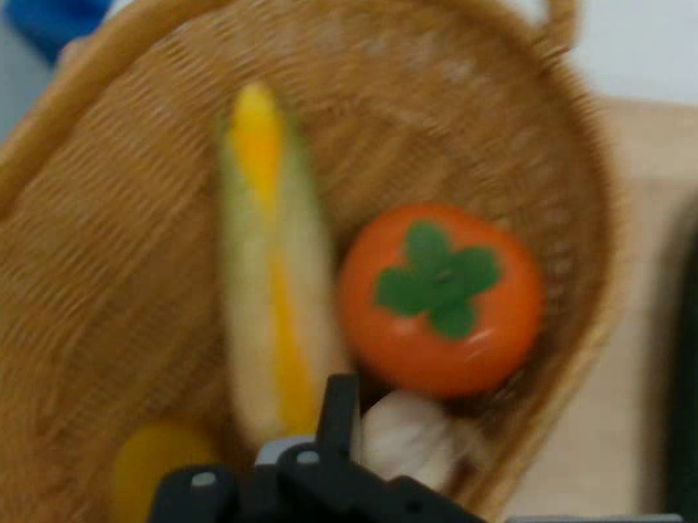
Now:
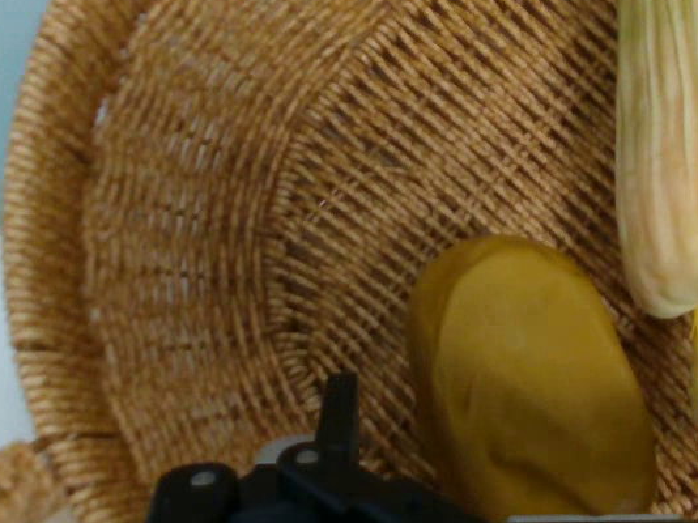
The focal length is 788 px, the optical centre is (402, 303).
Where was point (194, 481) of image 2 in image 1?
on the gripper
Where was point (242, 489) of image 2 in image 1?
on the gripper
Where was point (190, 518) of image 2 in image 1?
on the gripper
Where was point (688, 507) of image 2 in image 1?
out of view
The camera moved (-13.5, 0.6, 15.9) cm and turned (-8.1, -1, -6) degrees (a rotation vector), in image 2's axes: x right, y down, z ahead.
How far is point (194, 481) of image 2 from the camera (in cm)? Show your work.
In image 1: it moves with the camera, so can't triangulate
Depth ≈ 13.1 cm
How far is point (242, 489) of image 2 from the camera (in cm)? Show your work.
In image 1: it moves with the camera, so can't triangulate
Depth ≈ 13.6 cm
